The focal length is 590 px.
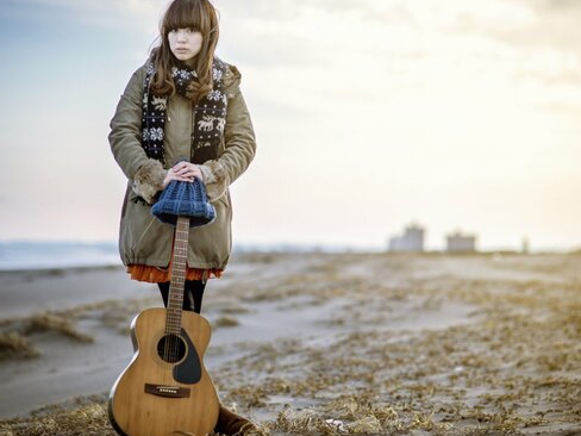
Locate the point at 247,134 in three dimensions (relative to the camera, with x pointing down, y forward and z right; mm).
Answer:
(-514, 3607, -266)

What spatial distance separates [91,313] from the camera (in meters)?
10.6

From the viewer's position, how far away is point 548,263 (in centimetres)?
2189

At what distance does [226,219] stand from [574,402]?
2878mm

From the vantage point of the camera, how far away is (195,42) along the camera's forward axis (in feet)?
11.3

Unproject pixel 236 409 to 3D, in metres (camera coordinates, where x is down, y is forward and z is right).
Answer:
(1.50, 4.65, -0.43)

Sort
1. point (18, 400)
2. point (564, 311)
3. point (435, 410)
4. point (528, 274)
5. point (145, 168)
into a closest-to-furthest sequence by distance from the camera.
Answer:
point (145, 168), point (435, 410), point (18, 400), point (564, 311), point (528, 274)

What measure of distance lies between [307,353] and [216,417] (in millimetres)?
4173

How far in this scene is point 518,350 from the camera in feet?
22.1

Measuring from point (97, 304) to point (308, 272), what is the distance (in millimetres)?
9392

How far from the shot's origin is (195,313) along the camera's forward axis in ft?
10.8

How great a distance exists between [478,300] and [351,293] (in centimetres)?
268

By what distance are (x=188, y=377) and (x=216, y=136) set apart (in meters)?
1.38

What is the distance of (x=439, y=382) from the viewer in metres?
5.48

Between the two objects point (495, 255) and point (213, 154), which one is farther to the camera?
point (495, 255)

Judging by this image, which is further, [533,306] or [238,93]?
[533,306]

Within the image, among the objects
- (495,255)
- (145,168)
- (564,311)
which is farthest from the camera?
(495,255)

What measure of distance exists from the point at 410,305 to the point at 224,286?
7.02m

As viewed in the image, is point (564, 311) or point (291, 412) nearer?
point (291, 412)

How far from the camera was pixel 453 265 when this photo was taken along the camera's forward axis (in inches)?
910

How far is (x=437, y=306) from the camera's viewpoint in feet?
35.2

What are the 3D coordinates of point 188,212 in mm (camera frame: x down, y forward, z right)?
(-29, 3154, -544)

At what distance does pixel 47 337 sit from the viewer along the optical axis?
8608 millimetres
